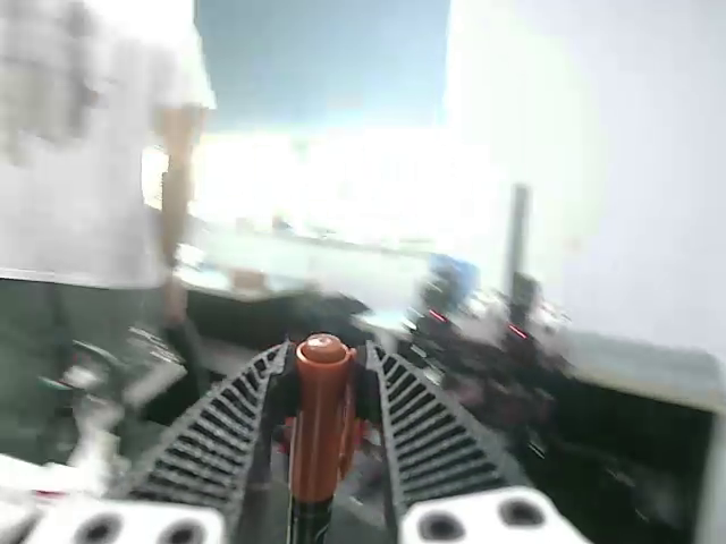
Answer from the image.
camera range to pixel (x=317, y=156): 213.6 cm
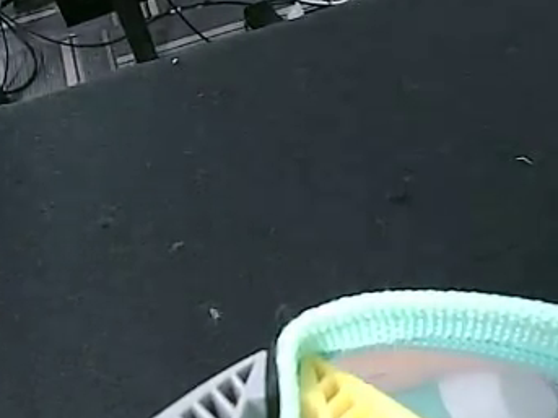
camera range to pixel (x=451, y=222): 25.9 cm
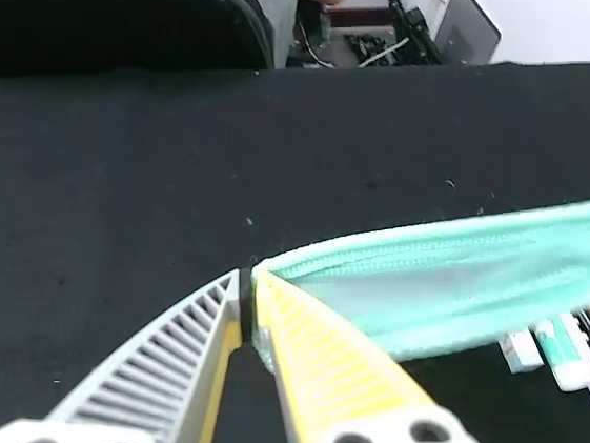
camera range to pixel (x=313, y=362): 9.7 cm
